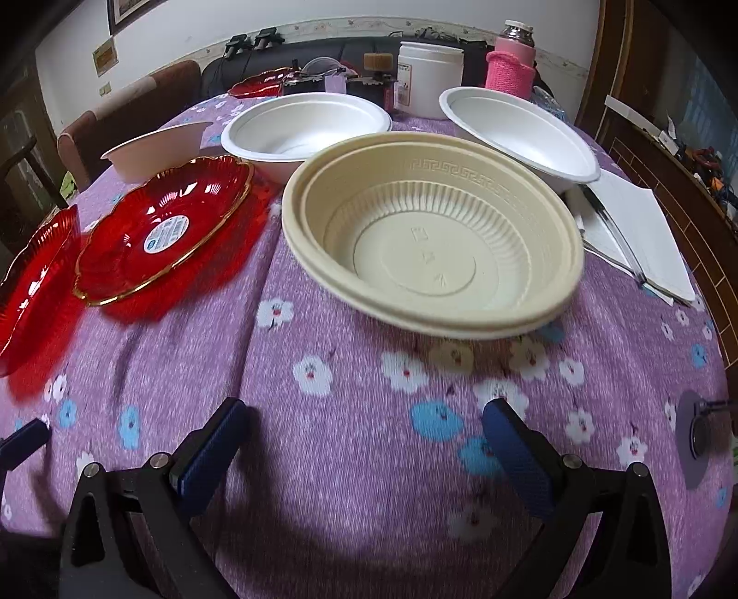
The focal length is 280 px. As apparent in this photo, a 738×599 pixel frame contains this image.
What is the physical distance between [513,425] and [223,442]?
102mm

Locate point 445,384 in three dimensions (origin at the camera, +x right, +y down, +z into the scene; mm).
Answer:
(36, 29, 119)

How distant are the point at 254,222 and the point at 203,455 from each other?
151 mm

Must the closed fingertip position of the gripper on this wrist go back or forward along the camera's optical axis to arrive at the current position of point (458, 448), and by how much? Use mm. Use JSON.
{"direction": "back", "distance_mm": 26}

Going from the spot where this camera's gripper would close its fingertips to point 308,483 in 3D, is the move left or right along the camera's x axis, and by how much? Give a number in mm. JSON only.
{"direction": "left", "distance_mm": 23}

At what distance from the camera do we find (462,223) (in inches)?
6.67

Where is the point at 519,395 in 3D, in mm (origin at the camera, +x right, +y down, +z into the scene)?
(72, 36, 114)

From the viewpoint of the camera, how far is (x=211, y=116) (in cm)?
35.8

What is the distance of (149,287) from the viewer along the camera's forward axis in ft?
0.390

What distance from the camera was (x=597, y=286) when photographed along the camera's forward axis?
0.148 meters

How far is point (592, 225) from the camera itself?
17.8cm

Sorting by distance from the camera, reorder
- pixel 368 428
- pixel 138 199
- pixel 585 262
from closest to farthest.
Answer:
pixel 368 428, pixel 585 262, pixel 138 199

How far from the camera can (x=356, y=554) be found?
8.0cm

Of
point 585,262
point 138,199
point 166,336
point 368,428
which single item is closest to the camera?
point 368,428

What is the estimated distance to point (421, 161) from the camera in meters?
0.162

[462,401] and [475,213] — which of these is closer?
[462,401]

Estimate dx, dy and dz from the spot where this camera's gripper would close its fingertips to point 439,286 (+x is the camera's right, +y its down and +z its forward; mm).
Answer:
(39, -53, 17)

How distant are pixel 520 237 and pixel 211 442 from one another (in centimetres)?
18.0

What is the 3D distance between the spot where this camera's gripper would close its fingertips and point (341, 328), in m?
0.034

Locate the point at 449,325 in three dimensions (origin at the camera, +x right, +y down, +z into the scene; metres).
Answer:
(0.026, 0.002, 0.082)

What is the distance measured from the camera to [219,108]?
378mm

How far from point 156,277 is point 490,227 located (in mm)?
196

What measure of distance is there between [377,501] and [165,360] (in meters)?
0.124

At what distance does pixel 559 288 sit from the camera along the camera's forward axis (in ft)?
0.289

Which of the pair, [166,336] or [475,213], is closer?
[166,336]

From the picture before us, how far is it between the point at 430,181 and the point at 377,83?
185mm
